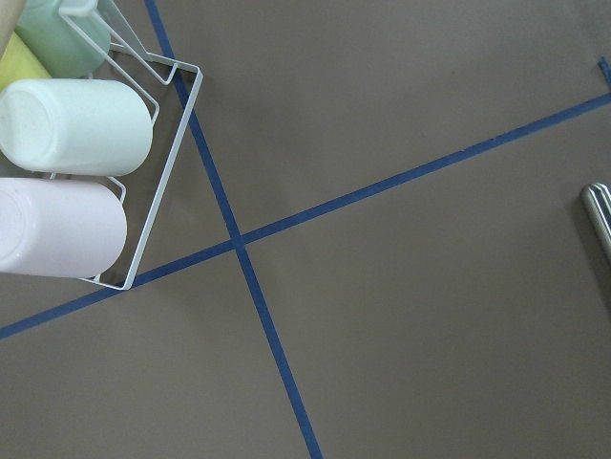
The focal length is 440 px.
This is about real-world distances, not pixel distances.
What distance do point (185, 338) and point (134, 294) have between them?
0.214 feet

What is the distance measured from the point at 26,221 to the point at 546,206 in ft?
1.39

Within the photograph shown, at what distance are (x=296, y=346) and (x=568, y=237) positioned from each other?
0.27 m

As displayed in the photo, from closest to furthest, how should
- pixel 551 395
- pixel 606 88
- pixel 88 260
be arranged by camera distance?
pixel 88 260, pixel 551 395, pixel 606 88

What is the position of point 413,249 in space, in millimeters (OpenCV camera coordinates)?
(102, 16, 418)

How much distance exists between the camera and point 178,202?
1.412 feet

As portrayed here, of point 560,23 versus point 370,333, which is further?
point 560,23

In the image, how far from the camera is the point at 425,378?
1.319 ft

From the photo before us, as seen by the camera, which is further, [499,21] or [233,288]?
[499,21]

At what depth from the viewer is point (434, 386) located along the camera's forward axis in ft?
1.31

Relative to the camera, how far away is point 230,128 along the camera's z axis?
43.9 cm

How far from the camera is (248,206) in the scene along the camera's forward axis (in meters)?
0.43

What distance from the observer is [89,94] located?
11.78 inches

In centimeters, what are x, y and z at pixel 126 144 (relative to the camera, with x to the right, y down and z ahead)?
(-13.1, -6.4, 32.5)

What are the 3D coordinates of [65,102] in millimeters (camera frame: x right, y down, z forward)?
(-151, -81, 279)

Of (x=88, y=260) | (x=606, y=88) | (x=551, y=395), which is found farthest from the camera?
(x=606, y=88)

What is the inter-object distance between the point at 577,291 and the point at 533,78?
20.9cm

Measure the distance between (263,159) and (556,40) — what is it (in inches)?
12.47

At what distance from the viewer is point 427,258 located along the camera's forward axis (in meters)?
0.42

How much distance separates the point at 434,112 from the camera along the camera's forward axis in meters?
0.44

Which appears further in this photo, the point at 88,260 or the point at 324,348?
the point at 324,348

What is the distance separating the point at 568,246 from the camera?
0.41 meters

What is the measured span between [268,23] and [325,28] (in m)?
0.06
